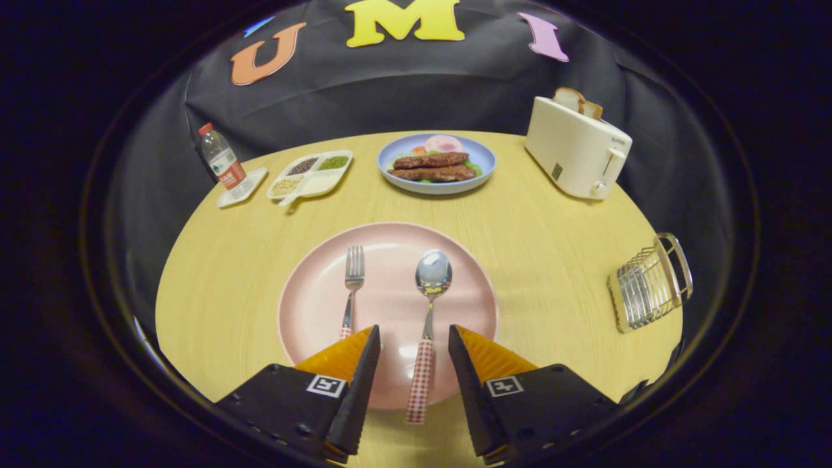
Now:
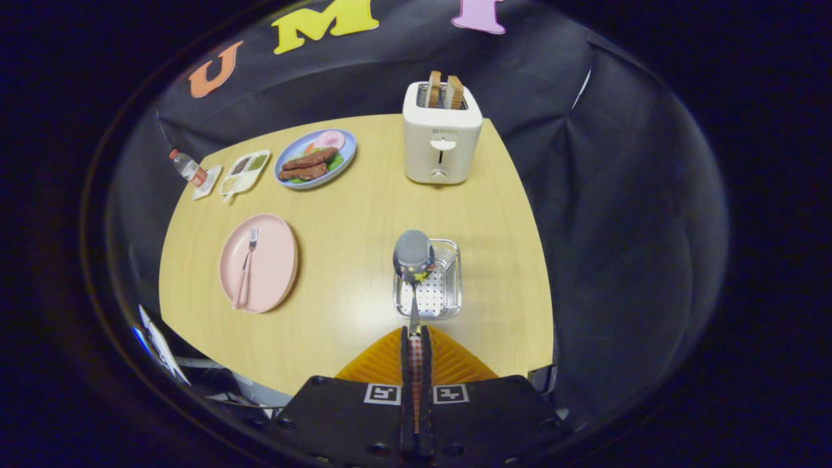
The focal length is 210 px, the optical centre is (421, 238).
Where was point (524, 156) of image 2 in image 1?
hidden
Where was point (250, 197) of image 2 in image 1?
[329, 203]
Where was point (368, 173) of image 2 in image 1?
[516, 184]
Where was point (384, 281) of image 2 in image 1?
[600, 307]
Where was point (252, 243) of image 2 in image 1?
[352, 276]
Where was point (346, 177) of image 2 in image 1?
[492, 186]
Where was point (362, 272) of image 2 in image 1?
[578, 302]
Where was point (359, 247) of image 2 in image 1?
[562, 271]
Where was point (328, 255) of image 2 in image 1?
[528, 288]
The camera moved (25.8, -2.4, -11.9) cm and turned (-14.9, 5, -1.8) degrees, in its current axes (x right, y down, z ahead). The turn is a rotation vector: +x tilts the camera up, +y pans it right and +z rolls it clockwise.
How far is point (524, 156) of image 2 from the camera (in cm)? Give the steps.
Match in image 1: hidden, so can't triangulate
Estimated depth ≈ 78.2 cm
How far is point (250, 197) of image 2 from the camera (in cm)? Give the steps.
Match in image 1: (329, 203)
Lens distortion: too large to triangulate
Estimated depth ≈ 38.3 cm
